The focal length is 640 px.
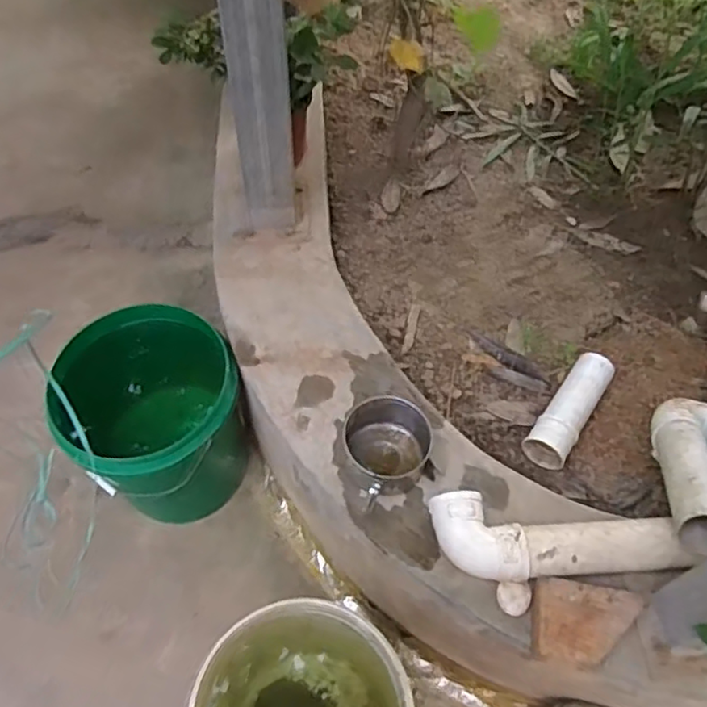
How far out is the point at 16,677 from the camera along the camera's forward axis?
48.39 inches

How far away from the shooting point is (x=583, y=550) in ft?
3.06

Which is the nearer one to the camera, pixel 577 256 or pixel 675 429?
pixel 675 429

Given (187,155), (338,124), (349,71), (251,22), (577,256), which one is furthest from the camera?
(187,155)

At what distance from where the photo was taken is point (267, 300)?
4.137 feet

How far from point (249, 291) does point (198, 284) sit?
0.62 meters

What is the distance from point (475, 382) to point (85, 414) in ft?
2.54

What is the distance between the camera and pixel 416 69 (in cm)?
144.2

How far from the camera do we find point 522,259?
157.2cm

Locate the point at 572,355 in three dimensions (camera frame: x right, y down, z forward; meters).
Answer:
(0.470, 0.004, 1.379)

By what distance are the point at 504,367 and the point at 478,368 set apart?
0.05m

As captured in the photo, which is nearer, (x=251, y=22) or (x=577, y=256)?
(x=251, y=22)

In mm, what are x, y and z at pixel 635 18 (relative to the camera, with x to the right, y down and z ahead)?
(1016, -1208, 2316)

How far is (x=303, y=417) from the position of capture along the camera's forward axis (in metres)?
1.12

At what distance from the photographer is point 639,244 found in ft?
5.33

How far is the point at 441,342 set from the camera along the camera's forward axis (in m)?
1.38

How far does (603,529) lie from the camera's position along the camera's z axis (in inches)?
37.08

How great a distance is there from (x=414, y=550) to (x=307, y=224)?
73.3 cm

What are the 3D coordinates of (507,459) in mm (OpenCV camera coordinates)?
(291, 201, 1216)

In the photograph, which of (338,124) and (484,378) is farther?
(338,124)

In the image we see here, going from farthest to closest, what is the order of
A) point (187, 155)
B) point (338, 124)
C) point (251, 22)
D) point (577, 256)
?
1. point (187, 155)
2. point (338, 124)
3. point (577, 256)
4. point (251, 22)

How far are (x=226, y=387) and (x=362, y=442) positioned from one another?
0.893 feet

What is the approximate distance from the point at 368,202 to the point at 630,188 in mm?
709
